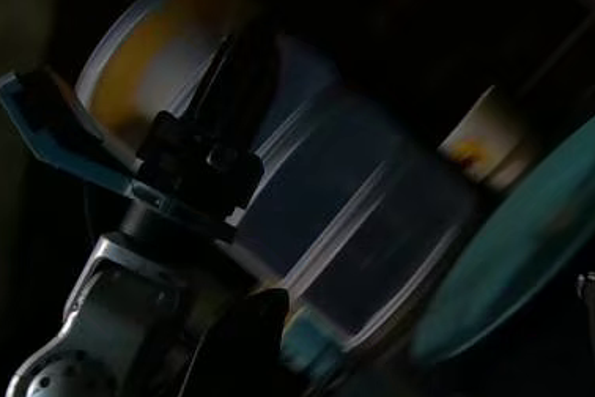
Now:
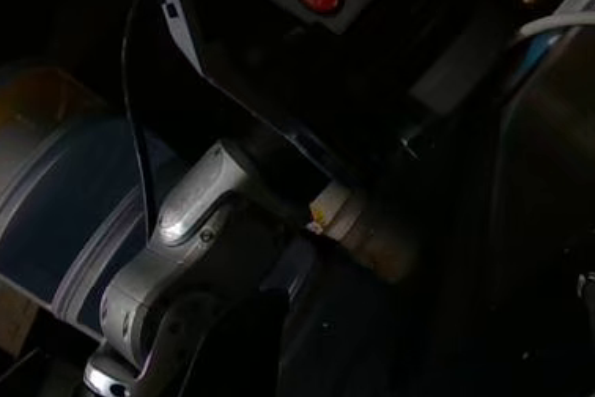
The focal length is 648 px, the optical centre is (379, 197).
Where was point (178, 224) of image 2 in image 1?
moved
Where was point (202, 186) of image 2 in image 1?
moved
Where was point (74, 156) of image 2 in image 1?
hidden
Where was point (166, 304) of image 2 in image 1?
moved
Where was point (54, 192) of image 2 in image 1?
hidden
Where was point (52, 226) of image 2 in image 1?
hidden
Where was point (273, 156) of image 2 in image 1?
moved
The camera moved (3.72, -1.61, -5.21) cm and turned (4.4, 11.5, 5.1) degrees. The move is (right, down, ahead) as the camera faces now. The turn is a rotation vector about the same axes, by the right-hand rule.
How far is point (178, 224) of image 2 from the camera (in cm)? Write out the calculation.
Same point in image 1: it moved, so can't triangulate
Depth by eye ≈ 31.6 cm
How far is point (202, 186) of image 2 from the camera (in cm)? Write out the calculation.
Same point in image 1: it moved, so can't triangulate
Depth by eye ≈ 31.2 cm
